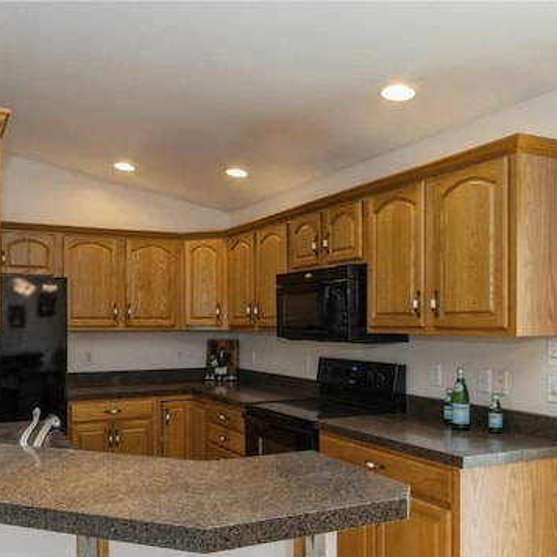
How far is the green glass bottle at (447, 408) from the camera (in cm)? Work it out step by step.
Edge pixels: (447, 388), (446, 424)
Actual span ≈ 17.5 cm
Span in the image = √((447 − 446)² + (424 − 388)²) = 36 px
Focal length ≈ 570 px
Depth = focal length × actual span ÷ span in the image = 570 × 17.5 ÷ 36 = 277.1 cm
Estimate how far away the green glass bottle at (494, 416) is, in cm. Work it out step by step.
Edge pixels: (495, 394), (495, 433)
Actual span ≈ 17.8 cm
Span in the image = 433 − 394 = 39 px
Depth = focal length × actual span ÷ span in the image = 570 × 17.8 ÷ 39 = 260.2 cm
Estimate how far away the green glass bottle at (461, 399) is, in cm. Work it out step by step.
Edge pixels: (460, 368), (460, 429)
Actual span ≈ 28.3 cm
Span in the image = 429 − 368 = 61 px
Depth = focal length × actual span ÷ span in the image = 570 × 28.3 ÷ 61 = 264.4 cm
